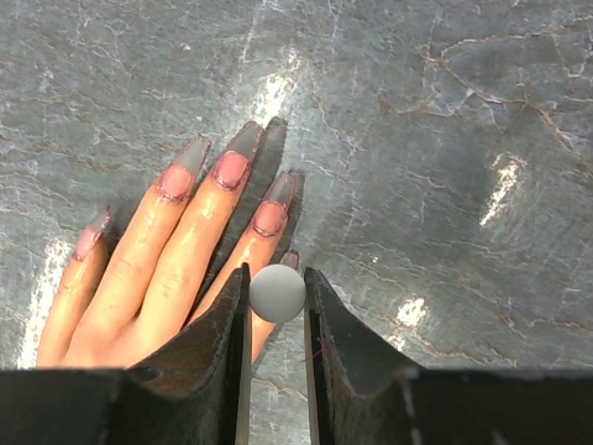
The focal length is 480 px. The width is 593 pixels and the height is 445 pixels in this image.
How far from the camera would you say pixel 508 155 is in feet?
0.504

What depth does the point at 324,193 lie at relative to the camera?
6.88 inches

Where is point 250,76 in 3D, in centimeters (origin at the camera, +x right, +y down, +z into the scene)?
(-1.7, -5.2, 17.1)

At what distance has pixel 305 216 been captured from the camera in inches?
7.06

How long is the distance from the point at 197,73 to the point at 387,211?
8.6 cm

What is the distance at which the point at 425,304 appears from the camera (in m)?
0.175

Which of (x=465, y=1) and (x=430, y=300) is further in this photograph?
(x=430, y=300)

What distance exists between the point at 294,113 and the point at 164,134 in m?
0.054

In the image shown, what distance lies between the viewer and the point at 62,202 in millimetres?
211

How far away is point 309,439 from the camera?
8.16 inches

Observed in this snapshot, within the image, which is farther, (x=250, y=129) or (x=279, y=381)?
(x=279, y=381)

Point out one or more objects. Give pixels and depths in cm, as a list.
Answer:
- nails (227,169): 16.1 cm
- small white round knob (278,294): 13.7 cm

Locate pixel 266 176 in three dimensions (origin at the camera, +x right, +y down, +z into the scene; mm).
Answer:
(-11, -17, 180)

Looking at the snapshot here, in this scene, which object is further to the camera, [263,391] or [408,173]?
[263,391]

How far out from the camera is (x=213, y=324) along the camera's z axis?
0.100 m

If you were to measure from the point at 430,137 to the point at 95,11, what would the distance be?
13.5 cm

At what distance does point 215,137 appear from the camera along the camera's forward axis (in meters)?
0.181
